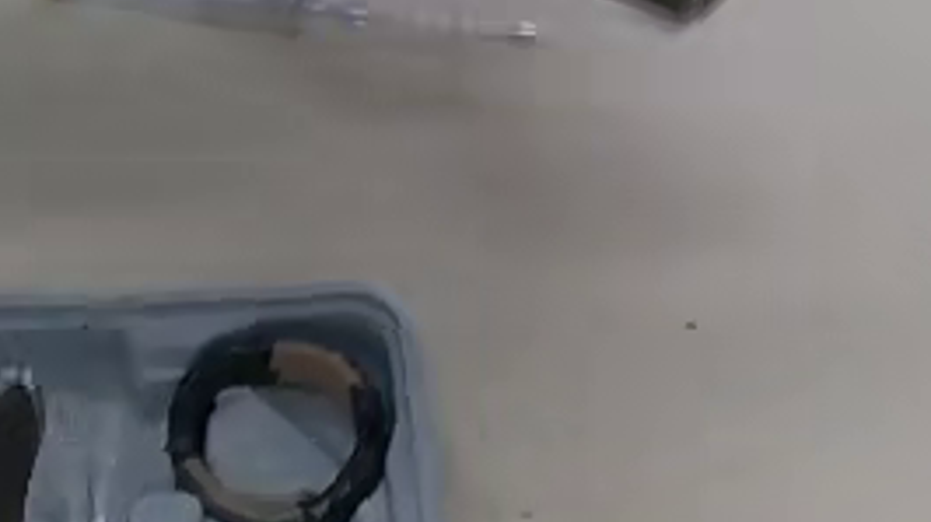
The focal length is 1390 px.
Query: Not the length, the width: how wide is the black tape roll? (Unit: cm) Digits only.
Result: 4.6
